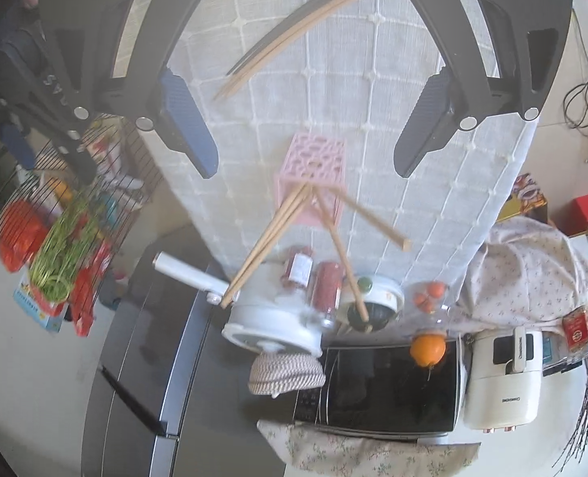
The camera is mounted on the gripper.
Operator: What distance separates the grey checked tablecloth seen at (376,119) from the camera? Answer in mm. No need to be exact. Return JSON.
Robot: {"result_mm": 267}
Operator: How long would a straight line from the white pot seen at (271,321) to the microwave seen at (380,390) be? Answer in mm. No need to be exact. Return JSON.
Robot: {"result_mm": 349}
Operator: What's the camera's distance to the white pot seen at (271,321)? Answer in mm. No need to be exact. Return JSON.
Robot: {"result_mm": 472}
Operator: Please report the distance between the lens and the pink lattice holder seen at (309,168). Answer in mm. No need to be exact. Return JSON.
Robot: {"result_mm": 259}
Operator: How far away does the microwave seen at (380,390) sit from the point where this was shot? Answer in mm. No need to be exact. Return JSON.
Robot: {"result_mm": 522}
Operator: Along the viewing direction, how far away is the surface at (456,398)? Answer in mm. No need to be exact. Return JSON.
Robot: {"result_mm": 394}
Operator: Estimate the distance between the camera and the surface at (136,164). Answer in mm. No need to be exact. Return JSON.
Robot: {"result_mm": 540}
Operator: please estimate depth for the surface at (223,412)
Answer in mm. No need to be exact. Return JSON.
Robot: {"result_mm": 601}
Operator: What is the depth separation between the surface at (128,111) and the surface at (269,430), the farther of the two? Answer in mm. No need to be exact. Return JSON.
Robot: {"result_mm": 476}
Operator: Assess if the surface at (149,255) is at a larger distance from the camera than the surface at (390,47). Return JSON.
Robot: {"result": true}
